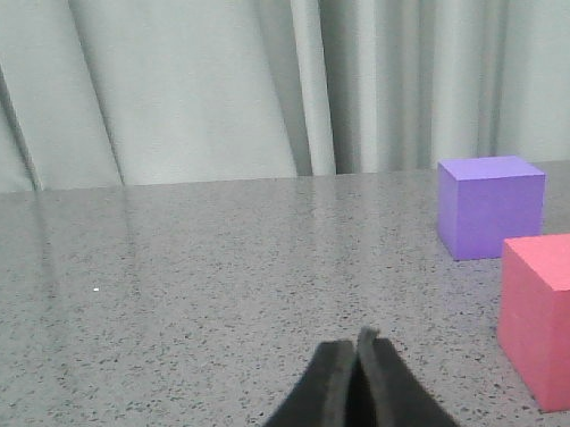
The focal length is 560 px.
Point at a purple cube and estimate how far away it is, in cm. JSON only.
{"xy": [489, 195], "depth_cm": 38.0}
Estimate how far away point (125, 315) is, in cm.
34.4
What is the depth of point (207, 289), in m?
0.373
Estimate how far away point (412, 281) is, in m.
0.369
